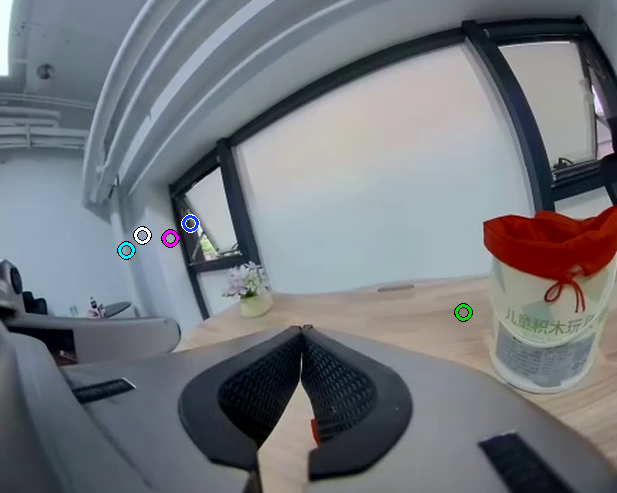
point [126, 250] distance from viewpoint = 163 cm
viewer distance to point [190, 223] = 172 cm
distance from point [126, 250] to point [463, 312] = 268 cm
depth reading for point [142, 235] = 156 cm
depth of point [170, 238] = 157 cm
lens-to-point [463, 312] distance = 35 cm
